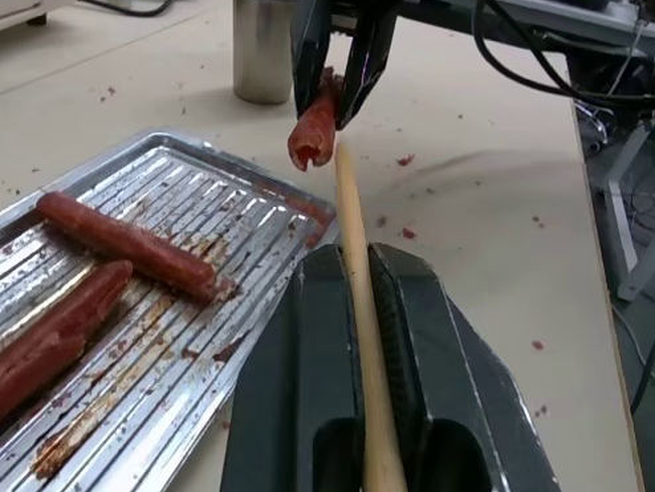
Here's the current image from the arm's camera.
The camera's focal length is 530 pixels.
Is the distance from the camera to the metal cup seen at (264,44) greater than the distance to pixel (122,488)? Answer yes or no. Yes
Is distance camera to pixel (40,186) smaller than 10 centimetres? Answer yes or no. No
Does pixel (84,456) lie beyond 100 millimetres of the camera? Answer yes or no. Yes
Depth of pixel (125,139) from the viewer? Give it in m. I'd estimate 0.312 metres.
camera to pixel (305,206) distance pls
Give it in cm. Looks like 30.0 centimetres.
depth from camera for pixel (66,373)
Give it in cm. Maybe 19.0 centimetres.
